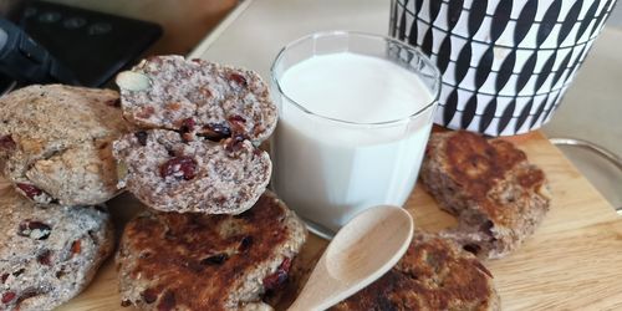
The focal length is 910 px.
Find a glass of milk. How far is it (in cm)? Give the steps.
Pixel: (348, 123)
Opposite edges: (319, 233), (373, 36)
Size in pixels = √((373 − 319)² + (233 − 36)²) = 204 px
True size ≈ 9.0 cm
Depth = focal length × true size / size in pixels = 910 × 9.0 / 204 = 40.1 cm
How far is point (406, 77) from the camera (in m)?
0.41
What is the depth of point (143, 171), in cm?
35.4
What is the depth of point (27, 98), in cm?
37.7
